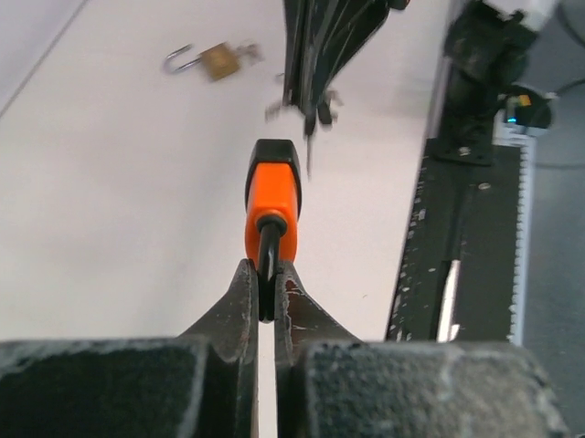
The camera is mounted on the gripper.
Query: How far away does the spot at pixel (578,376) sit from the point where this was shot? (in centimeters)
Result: 39.3 cm.
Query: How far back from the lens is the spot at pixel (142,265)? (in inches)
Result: 20.0 in.
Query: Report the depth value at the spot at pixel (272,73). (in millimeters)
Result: 639 mm.
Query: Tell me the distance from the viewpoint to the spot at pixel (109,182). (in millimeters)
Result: 579 mm.
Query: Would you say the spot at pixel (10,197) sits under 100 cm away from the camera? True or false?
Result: True.
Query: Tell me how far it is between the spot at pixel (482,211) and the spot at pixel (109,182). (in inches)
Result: 20.3 in.
